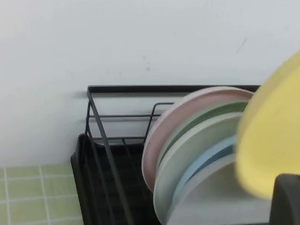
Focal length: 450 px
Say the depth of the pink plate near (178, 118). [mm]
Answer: 565
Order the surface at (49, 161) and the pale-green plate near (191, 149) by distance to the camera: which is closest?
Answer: pale-green plate near (191, 149)
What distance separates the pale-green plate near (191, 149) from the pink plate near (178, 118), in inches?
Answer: 2.3
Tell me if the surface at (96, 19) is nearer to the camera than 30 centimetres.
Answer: no
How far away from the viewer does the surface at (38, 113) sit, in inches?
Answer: 26.8
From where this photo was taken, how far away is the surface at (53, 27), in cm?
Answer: 61.5
